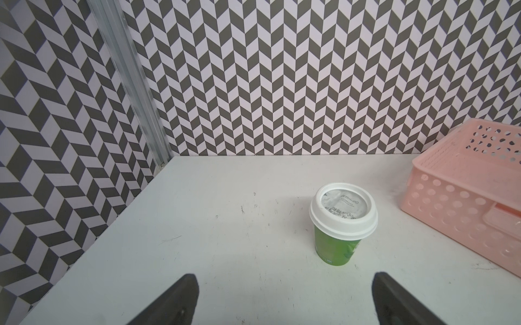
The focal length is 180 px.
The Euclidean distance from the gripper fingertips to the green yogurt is 4 inches.
